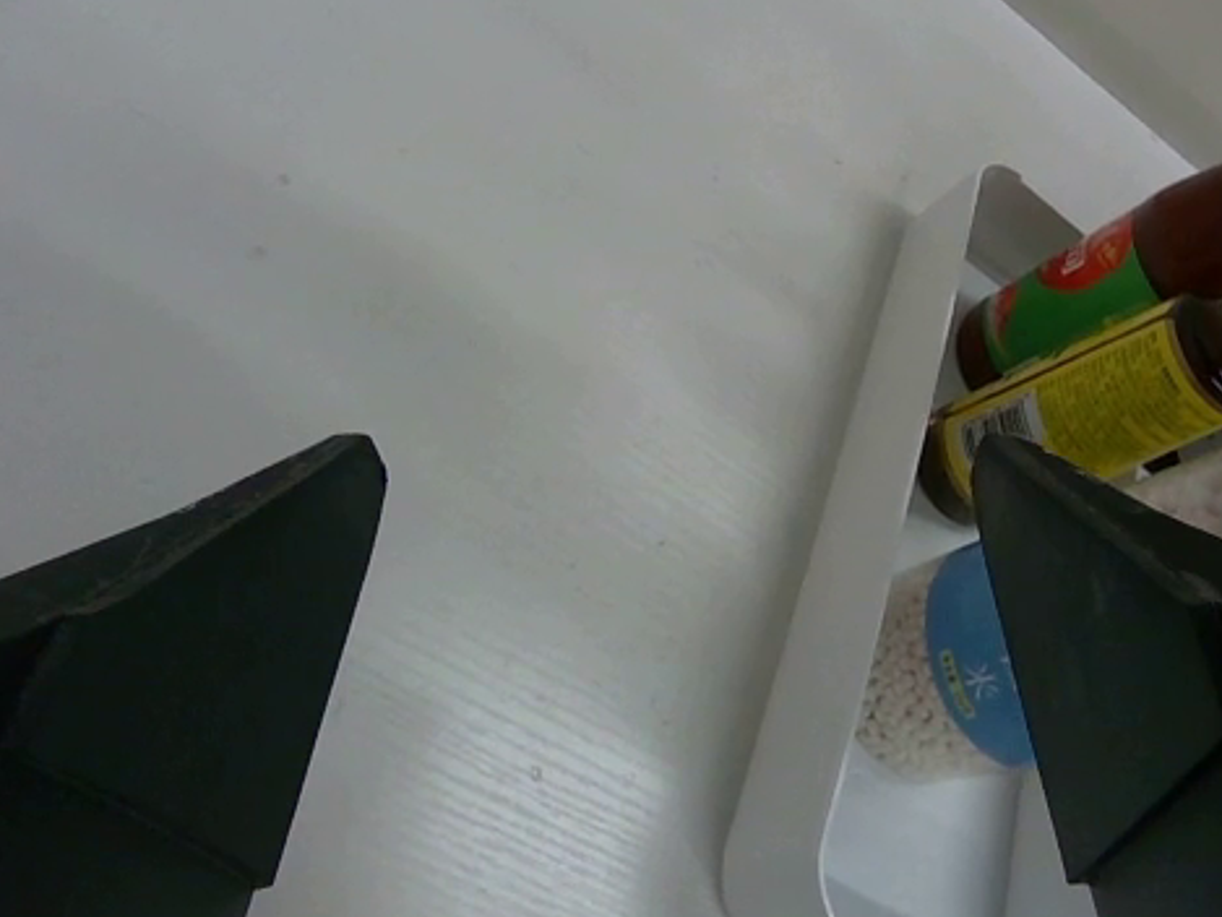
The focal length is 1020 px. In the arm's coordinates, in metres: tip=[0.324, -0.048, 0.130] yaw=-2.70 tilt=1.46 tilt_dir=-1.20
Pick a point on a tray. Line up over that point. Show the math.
Tray: at (848, 858)
Where the gripper would land: (410, 647)
Gap right in the image ~ 0.124 m
Gap up in the image ~ -0.038 m
Image right, in the arm's axes = (cos(yaw), sin(yaw)) = (cos(-2.70), sin(-2.70)) = (-0.904, -0.427)
Image up, in the arm's axes = (-sin(yaw), cos(yaw)) = (0.427, -0.904)
Move = gap right * image right + gap up * image up = 0.124 * (-0.904, -0.427) + (-0.038) * (0.427, -0.904) = (-0.128, -0.019) m
Target = tip + move = (0.324, -0.048) + (-0.128, -0.019) = (0.196, -0.067) m
Distance to move = sqrt((-0.128)**2 + (-0.019)**2) = 0.129 m
Lined up before the move (within 0.02 m)? 0.129 >= 0.02, so no
